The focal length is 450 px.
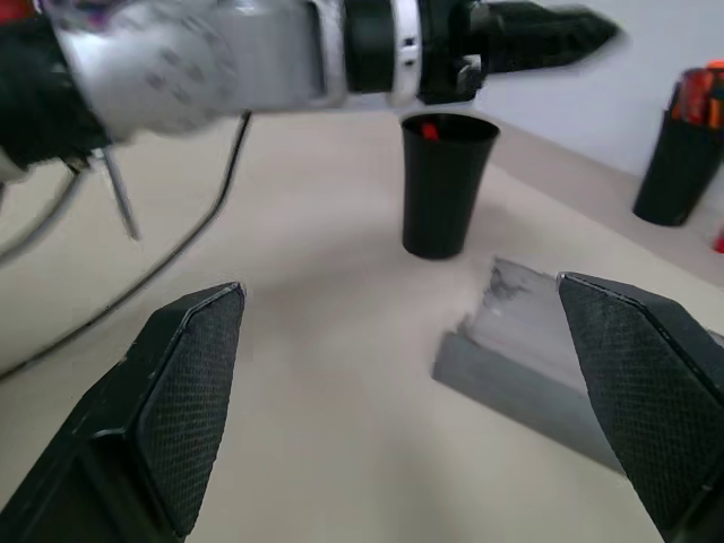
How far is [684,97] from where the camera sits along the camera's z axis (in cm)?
45.6

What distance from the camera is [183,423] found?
0.068m

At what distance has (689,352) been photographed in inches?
2.52

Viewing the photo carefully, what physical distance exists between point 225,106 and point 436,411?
7.93 inches

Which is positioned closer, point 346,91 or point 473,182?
point 346,91

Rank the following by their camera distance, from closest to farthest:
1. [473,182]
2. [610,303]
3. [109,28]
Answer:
[610,303] → [109,28] → [473,182]

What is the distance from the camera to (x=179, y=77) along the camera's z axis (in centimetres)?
19.6

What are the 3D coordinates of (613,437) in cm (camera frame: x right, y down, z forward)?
(4.6, 3.0, 7.9)

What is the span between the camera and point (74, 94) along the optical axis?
0.616ft

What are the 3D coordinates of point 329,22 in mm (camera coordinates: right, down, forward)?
(-13, -116, 208)

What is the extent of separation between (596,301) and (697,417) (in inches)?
1.17

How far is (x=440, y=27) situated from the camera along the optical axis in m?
0.221

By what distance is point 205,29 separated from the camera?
19.4 centimetres

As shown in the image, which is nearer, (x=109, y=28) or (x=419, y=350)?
(x=109, y=28)

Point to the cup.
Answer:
(446, 182)

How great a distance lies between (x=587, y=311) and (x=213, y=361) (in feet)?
0.242

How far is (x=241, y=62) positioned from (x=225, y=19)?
1.8 centimetres

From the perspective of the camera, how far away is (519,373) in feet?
0.852
